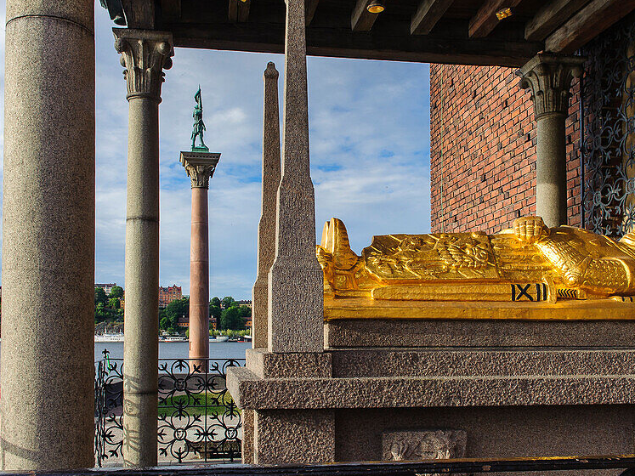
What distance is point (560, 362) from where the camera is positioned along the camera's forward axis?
2600 mm

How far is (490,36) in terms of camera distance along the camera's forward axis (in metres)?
5.94

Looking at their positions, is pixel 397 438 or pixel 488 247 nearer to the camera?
pixel 397 438

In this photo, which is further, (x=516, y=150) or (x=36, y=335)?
(x=516, y=150)

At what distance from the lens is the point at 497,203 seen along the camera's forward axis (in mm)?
7143

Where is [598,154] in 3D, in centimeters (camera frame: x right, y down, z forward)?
(251, -75, 558)

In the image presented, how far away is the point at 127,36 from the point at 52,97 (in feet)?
11.1

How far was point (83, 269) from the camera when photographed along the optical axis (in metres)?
2.48

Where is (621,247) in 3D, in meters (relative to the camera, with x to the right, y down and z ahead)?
(1.56, 0.05, 3.18)

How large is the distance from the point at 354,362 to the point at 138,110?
3.74 metres

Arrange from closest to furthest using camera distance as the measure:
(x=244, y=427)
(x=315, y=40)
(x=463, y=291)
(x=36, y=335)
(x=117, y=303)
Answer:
(x=36, y=335) < (x=463, y=291) < (x=244, y=427) < (x=315, y=40) < (x=117, y=303)

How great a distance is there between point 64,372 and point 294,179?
1088mm

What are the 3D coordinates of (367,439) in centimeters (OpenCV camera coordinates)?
(20, 79, 251)

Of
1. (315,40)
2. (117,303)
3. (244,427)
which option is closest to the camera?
(244,427)

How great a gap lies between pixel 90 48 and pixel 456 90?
21.8 feet

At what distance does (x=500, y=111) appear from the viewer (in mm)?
7194

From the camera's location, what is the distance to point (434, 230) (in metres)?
9.30

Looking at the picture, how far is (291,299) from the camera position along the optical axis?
246 cm

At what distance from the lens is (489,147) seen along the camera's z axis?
24.4 ft

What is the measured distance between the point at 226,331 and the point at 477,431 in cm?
1777

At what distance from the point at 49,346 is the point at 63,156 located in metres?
0.68

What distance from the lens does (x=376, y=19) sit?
19.1 feet

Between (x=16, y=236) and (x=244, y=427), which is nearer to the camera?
(x=16, y=236)
